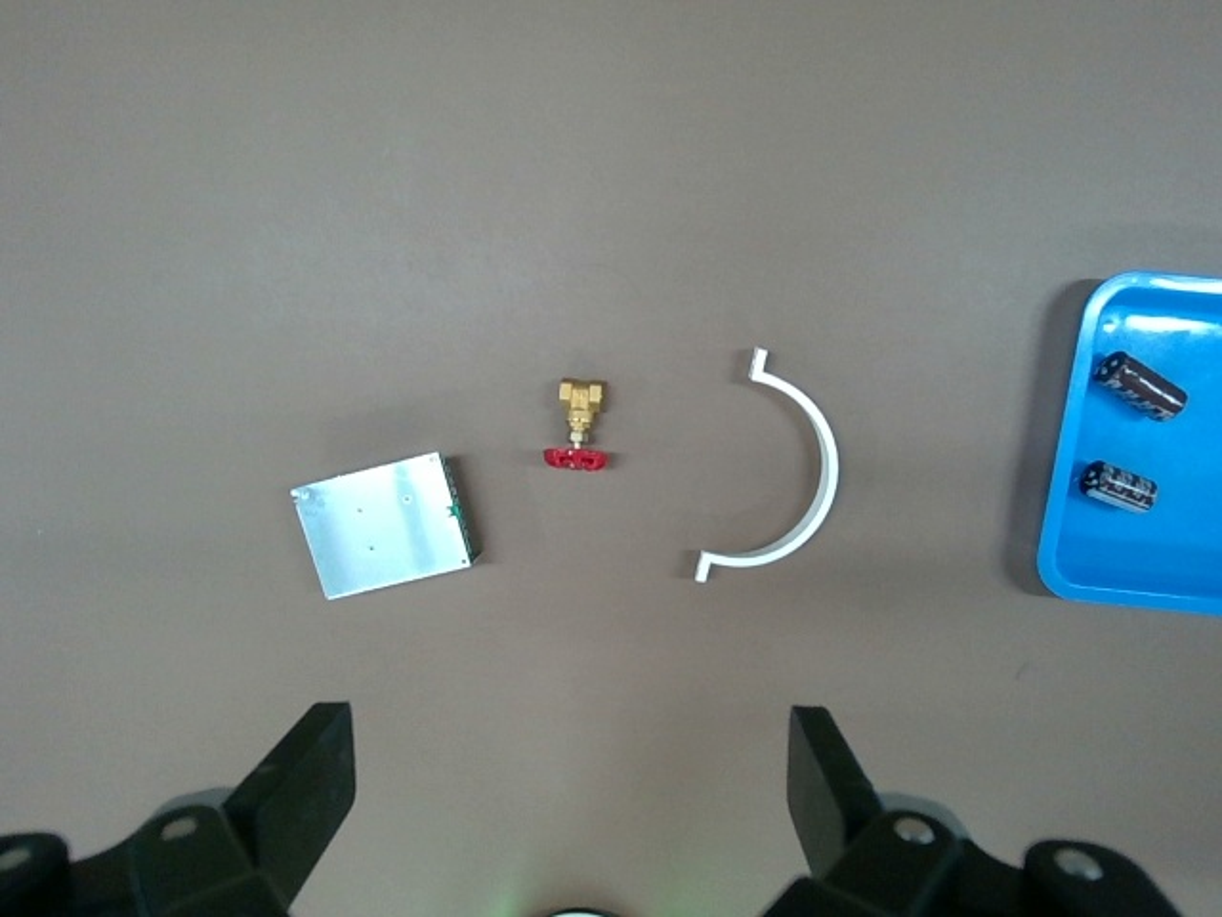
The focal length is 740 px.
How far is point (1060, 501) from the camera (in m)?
0.59
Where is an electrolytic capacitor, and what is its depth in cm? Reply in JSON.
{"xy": [1104, 482], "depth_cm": 58.5}
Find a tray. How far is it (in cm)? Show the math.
Location: (1156, 558)
Edge pixels: (1129, 274), (1129, 604)
Size in the image = 604 - 274 = 330 px
Real size ≈ 26.4 cm
Distance from the camera = focal length * real size / size in the image = 740 * 26.4 / 330 = 59.2 cm
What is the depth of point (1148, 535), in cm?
61.9
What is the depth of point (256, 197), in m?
0.61
